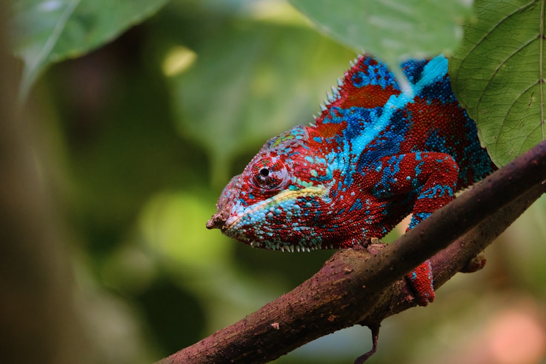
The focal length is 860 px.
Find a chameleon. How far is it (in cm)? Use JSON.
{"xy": [359, 165], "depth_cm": 29.2}
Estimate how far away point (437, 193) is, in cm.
26.8
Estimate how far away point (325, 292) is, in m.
0.241
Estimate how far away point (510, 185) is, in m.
0.215
